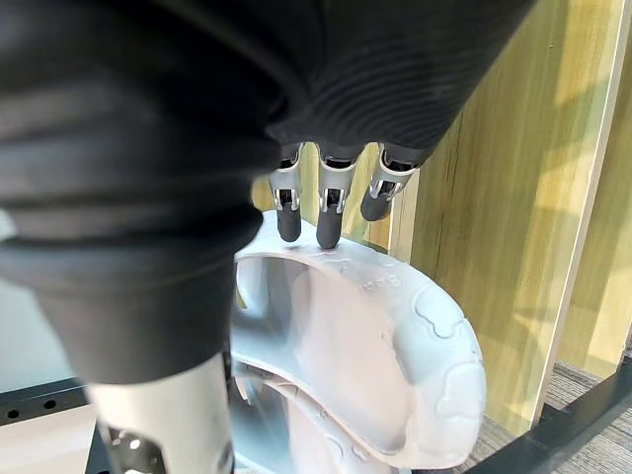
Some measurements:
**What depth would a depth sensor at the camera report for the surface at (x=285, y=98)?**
5.1 centimetres.

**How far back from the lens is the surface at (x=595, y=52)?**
17.8 centimetres.

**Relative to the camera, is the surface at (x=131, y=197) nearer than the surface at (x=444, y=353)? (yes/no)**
Yes.

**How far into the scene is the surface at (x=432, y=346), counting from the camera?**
12.5 centimetres.

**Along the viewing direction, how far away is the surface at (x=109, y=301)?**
4.6 centimetres.

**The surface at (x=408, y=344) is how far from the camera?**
12.6 centimetres.

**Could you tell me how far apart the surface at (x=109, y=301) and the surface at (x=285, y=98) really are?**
4.4 centimetres.

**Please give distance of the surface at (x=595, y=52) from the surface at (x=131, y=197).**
26.8 centimetres.

